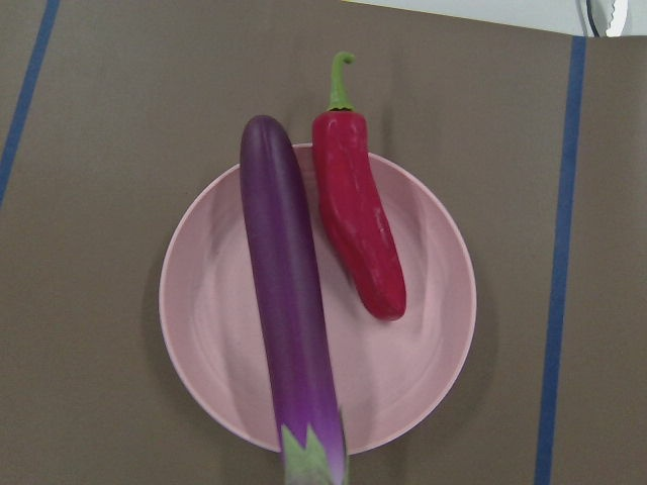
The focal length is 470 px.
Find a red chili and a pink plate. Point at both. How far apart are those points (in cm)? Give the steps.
Red chili: pixel (359, 232), depth: about 29.7 cm
Pink plate: pixel (405, 384), depth: about 31.2 cm
Difference across the image: about 10.6 cm
Depth difference = 31.2 - 29.7 = 1.5 cm
Straight-line distance = sqrt(difference across the image^2 + depth difference^2) = sqrt(10.6^2 + 1.5^2) = 10.7 cm
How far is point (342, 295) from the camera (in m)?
0.326
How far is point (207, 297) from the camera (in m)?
0.319
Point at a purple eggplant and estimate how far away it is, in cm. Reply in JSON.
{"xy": [289, 303], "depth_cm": 27.5}
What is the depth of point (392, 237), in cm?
30.8
